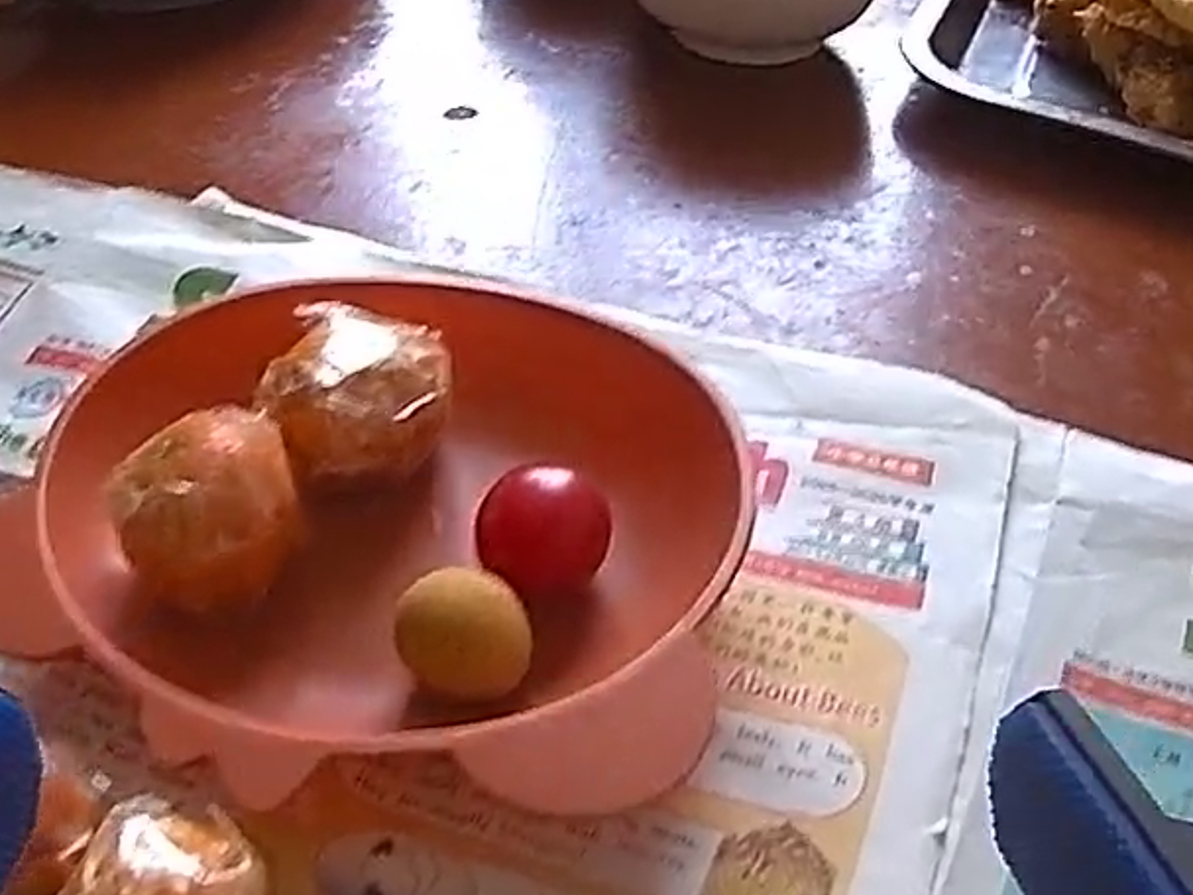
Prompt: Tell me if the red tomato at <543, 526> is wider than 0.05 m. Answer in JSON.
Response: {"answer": false}

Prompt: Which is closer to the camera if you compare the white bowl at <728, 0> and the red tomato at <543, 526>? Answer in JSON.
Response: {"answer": "red tomato"}

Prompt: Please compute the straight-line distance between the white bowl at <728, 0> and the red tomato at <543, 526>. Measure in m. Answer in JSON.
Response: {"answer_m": 0.246}

